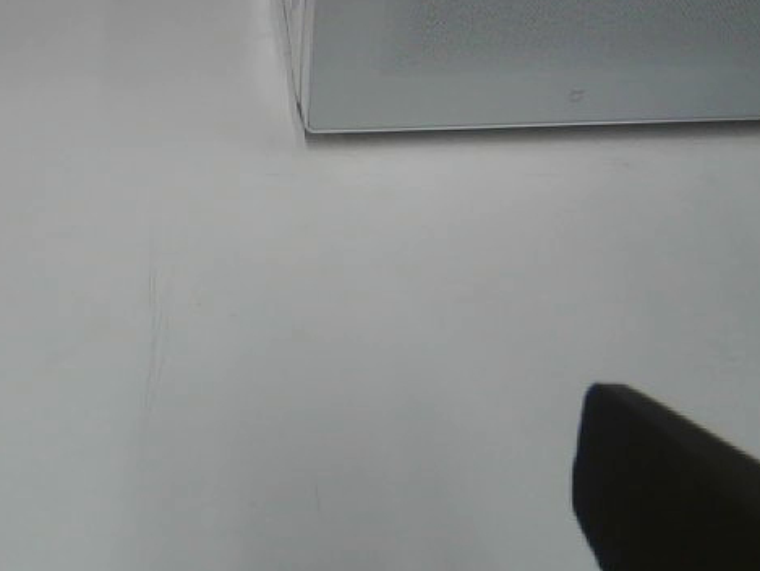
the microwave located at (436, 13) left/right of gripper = right
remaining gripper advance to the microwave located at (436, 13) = 40.5 cm
